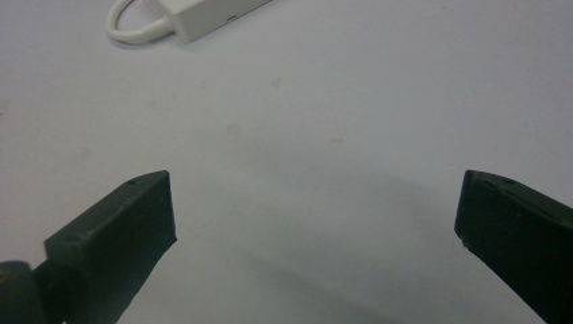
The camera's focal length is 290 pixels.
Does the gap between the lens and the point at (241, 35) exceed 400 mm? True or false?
false
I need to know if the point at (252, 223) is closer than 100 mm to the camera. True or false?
false
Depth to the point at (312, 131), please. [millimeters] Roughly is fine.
164 mm
